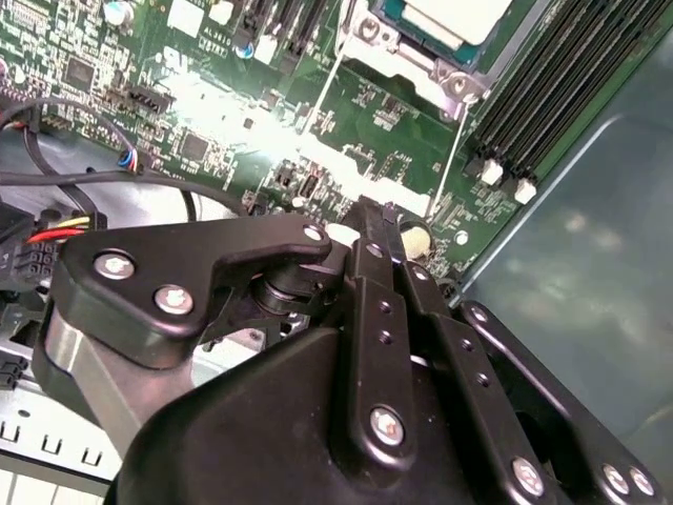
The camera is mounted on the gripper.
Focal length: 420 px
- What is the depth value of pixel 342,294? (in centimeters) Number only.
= 10.5
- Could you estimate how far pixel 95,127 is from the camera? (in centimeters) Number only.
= 20.2
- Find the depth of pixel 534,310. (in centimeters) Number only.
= 24.3
